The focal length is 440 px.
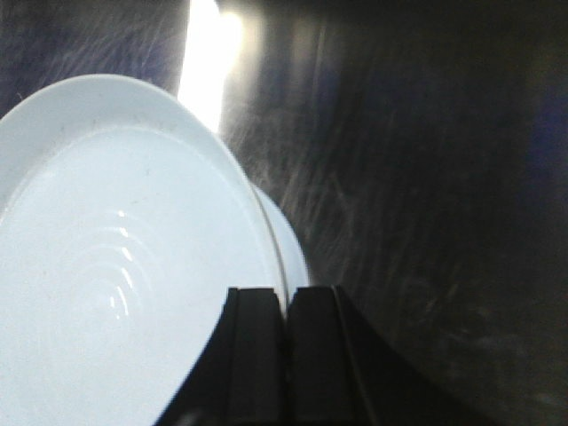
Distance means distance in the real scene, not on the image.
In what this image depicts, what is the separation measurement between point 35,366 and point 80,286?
1.37 inches

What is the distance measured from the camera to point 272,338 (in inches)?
3.61

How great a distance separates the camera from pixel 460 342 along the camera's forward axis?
0.751 ft

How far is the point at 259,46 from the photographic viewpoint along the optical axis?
0.34 m

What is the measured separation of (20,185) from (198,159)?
0.09m

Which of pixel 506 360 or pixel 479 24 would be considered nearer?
pixel 506 360

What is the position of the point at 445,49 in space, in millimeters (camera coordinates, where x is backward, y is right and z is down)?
(-312, 113, -103)

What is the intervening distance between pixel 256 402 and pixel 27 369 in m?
0.14

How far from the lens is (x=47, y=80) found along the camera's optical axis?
40.1 cm

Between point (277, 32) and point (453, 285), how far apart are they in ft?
0.73

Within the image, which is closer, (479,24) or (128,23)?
(479,24)

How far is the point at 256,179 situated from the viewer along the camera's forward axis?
0.958 ft

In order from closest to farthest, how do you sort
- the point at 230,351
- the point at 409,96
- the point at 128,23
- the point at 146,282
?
the point at 230,351, the point at 146,282, the point at 409,96, the point at 128,23

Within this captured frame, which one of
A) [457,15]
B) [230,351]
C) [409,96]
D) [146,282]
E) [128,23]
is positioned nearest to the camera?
[230,351]

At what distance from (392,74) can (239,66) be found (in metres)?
0.11

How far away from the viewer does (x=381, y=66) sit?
0.31 meters

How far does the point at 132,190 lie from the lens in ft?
0.57

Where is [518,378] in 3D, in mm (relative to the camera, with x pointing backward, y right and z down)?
(-218, 115, 89)

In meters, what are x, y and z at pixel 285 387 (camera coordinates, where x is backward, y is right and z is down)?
(-0.080, 0.000, 0.034)

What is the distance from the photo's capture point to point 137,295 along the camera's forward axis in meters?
0.18

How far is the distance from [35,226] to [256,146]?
5.91 inches

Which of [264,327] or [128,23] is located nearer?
[264,327]

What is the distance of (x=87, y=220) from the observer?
182 millimetres
